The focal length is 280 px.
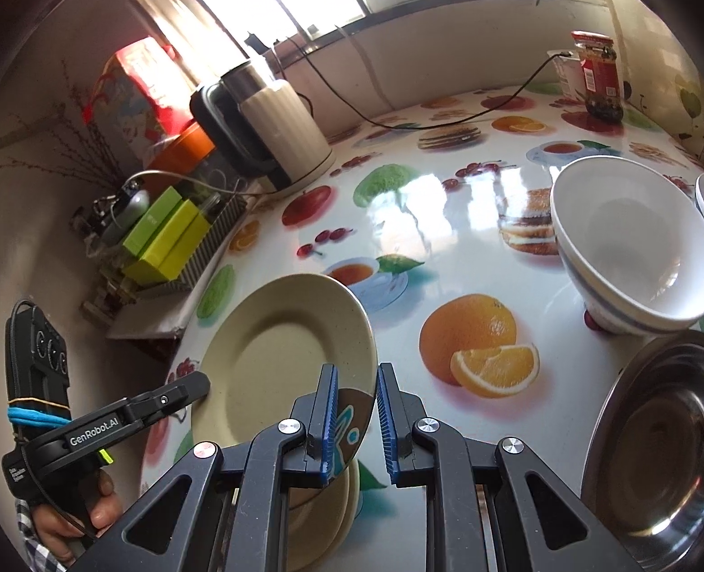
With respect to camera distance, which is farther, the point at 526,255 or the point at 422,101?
the point at 422,101

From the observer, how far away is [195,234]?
0.465m

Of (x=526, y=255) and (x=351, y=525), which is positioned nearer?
(x=351, y=525)

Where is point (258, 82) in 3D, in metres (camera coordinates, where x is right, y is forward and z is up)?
(-0.140, 0.319, 0.309)

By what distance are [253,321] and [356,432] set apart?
111 mm

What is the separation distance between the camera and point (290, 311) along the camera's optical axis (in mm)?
169

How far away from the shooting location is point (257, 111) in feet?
1.076

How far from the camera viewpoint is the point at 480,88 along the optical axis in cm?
40.9

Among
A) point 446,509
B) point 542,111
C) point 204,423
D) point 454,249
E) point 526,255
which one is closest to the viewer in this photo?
point 446,509

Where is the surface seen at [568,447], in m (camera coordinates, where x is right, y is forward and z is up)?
(0.114, 0.092, -0.083)

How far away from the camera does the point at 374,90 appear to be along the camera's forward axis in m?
0.471

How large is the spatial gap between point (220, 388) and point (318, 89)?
1.930 ft

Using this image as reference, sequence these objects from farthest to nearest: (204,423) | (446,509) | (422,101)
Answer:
(422,101) → (204,423) → (446,509)

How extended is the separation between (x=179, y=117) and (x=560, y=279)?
0.711 m

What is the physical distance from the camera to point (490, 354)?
0.148m

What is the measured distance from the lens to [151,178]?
0.446 meters

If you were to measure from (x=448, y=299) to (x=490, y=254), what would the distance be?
5.0 centimetres

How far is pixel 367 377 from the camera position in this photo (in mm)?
116

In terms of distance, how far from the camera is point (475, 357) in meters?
0.152

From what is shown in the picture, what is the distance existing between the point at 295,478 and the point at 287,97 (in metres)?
0.453

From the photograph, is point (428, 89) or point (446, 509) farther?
point (428, 89)

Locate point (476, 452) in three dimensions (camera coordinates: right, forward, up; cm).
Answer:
(3.8, 6.7, -5.0)
